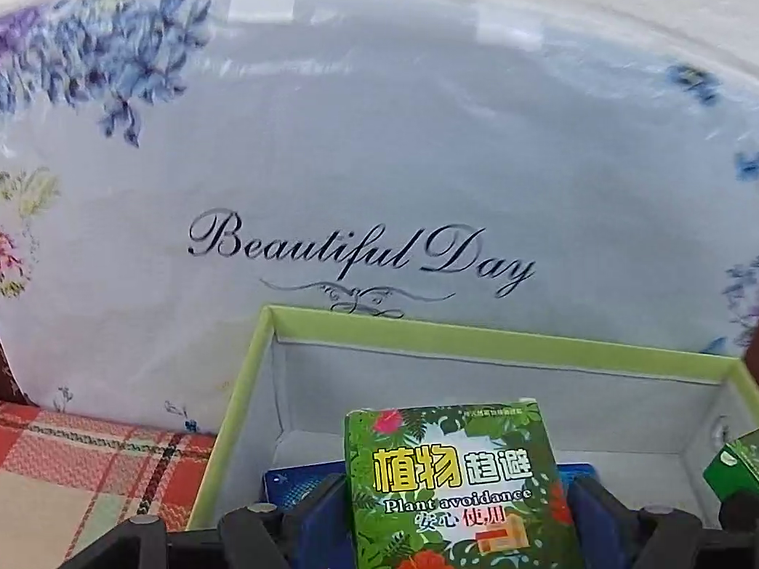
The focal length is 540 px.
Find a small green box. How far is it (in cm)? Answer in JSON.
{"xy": [461, 522], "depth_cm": 13.5}
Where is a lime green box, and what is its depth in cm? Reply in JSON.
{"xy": [647, 413], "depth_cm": 32.4}
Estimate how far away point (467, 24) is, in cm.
20.0
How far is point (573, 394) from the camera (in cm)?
31.1
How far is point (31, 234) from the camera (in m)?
0.22
